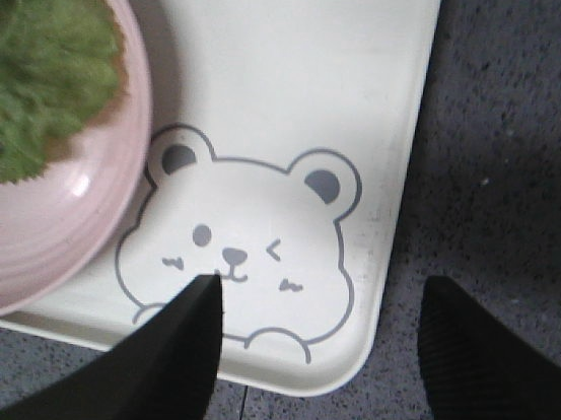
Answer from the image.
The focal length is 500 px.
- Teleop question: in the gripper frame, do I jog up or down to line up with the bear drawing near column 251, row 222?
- In gripper coordinates, pointing straight at the bear drawing near column 251, row 222 requires the gripper to move down.
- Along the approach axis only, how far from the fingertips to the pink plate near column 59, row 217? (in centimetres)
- 12.6 centimetres in the pointing direction.
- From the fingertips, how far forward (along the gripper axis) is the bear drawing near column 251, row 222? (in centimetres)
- Roughly 11.2 centimetres ahead of the tips.
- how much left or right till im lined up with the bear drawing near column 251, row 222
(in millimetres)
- Roughly 33 millimetres to the left for the bear drawing near column 251, row 222.
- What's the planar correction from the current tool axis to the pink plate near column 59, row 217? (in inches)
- The alignment correction needed for the pink plate near column 59, row 217 in the gripper frame is 5.1 inches to the left and 1.3 inches down.
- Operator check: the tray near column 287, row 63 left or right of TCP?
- For the tray near column 287, row 63, it's left.
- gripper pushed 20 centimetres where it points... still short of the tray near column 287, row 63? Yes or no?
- No.
